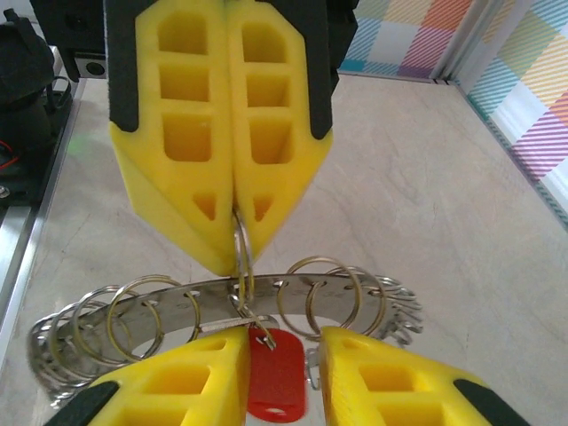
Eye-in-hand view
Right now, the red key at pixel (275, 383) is 10 millimeters from the gripper tips.
